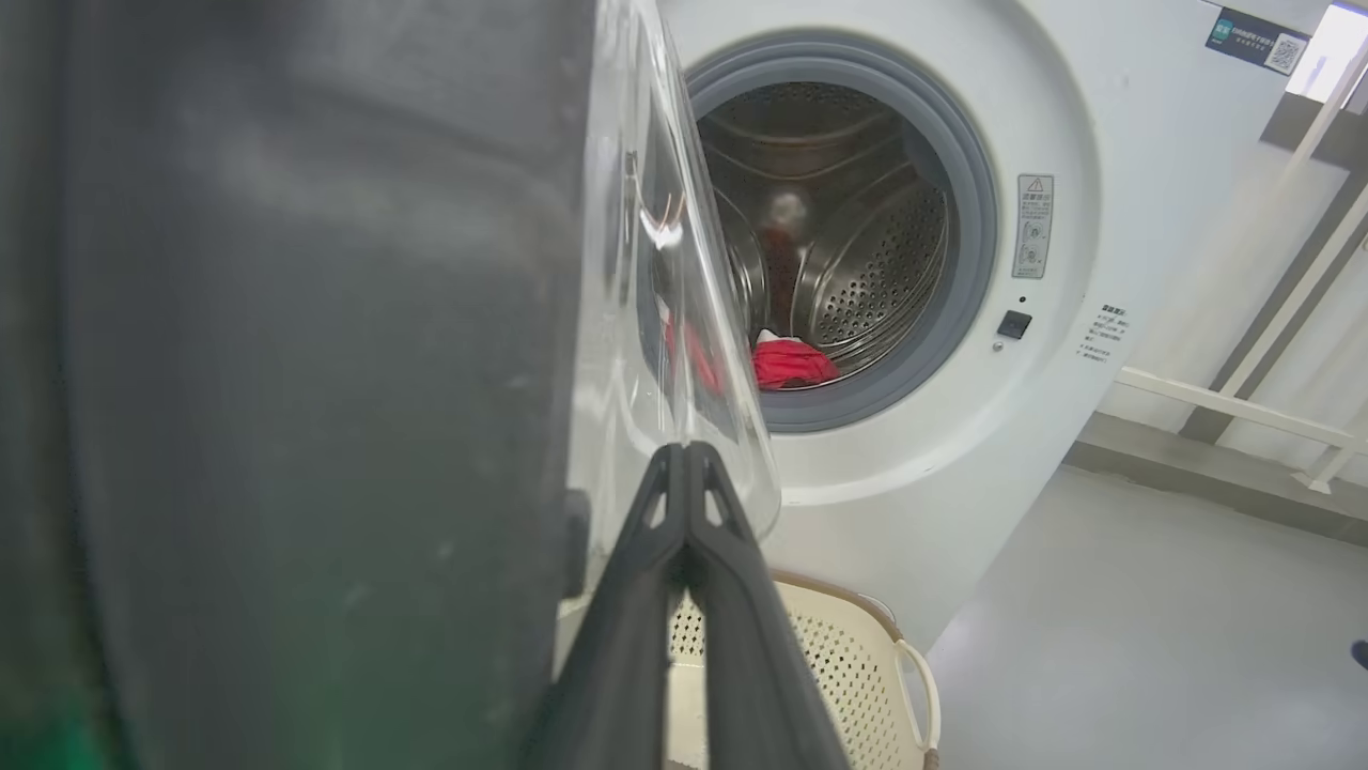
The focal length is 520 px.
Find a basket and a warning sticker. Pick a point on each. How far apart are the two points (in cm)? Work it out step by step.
Basket: pixel (857, 650), depth ≈ 55.4 cm
Warning sticker: pixel (1032, 183), depth ≈ 38.7 cm
Gap in the image plane ≈ 44.8 cm
Depth gap = 55.4 - 38.7 = 16.7 cm
Straight-line distance = √(gap in the image plane² + depth gap²) = √(44.8² + 16.7²) = 47.8 cm
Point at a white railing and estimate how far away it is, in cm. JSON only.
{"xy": [1237, 407], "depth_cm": 121.4}
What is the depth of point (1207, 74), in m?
0.329
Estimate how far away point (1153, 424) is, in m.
1.371
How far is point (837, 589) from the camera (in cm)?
56.2
